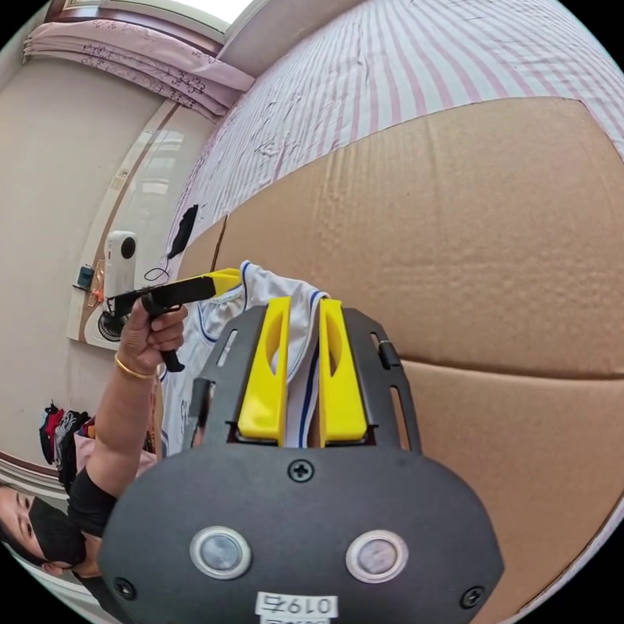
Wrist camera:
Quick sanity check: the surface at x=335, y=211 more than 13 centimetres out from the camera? yes
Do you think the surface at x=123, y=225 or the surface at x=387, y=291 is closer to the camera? surface at x=387, y=291
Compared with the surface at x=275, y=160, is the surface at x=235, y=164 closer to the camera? no
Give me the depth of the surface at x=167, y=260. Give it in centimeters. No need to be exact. 105
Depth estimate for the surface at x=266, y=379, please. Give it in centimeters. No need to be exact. 7
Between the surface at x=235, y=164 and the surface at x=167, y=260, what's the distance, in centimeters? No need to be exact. 73
